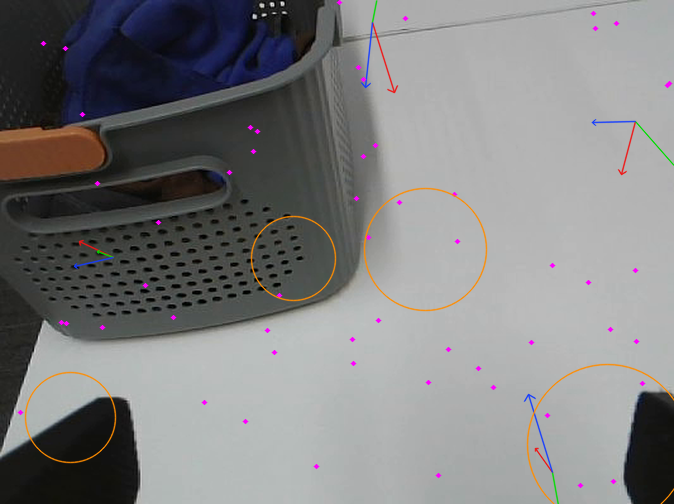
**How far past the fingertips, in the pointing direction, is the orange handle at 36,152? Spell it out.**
twenty centimetres

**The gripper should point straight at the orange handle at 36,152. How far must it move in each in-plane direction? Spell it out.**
left by sixteen centimetres, up by two centimetres

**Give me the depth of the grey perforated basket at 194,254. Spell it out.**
thirty-nine centimetres

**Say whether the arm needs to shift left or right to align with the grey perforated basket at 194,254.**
left

